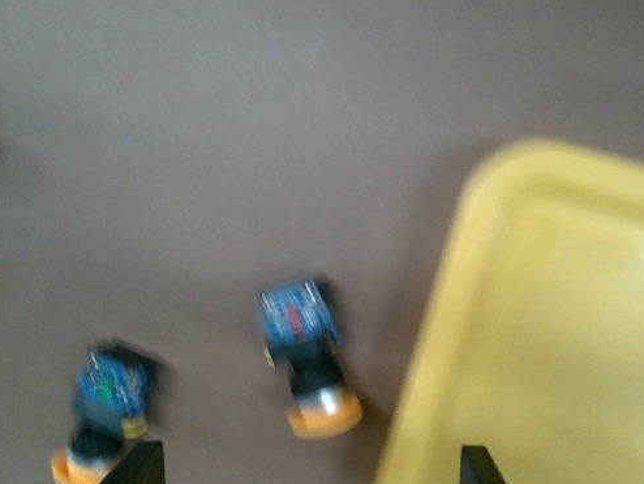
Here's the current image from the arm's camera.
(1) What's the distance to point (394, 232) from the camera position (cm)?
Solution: Around 26.8cm.
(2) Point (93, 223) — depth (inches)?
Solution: Around 11.7in.
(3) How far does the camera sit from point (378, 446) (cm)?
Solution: Around 27.9cm.
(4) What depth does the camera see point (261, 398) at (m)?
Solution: Around 0.289m.
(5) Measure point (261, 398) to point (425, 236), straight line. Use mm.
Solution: Around 132mm.
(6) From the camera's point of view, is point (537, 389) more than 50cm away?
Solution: No.
